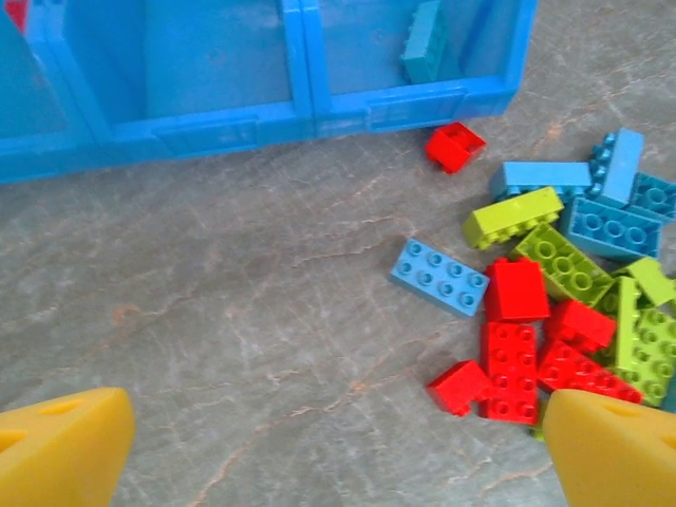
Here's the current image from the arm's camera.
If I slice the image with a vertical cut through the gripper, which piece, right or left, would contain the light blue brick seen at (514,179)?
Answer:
right
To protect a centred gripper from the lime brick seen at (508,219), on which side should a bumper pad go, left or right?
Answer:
right
